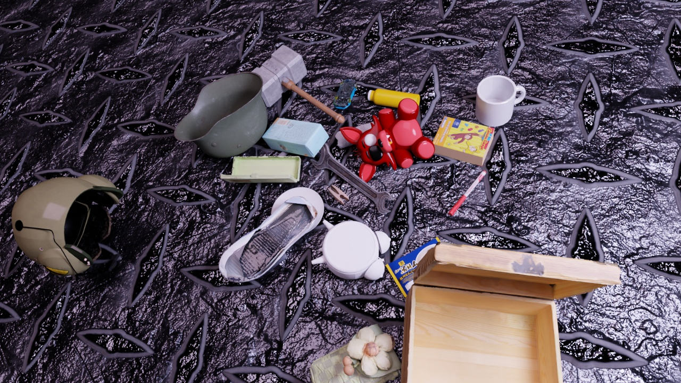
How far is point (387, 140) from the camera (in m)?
1.14
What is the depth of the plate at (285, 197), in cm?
121.5
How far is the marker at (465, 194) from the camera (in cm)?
115.1
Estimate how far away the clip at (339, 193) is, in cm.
121.1
